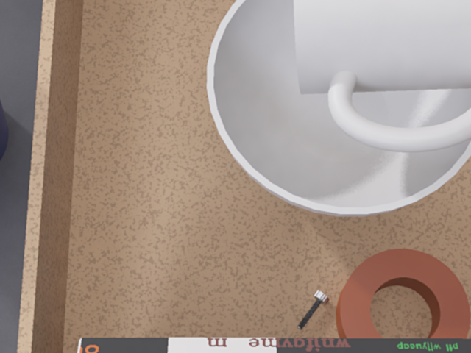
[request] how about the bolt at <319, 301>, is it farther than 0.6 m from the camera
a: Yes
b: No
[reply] b: No
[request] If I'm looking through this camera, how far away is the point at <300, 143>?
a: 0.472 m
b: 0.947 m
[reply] a: 0.472 m
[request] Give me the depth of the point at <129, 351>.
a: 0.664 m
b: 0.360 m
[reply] b: 0.360 m
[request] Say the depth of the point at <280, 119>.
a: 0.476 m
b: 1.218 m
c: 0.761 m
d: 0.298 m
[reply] a: 0.476 m
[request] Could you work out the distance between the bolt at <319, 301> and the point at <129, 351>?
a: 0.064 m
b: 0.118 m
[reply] b: 0.118 m
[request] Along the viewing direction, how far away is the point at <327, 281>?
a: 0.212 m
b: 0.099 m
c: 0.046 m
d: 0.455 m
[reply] d: 0.455 m
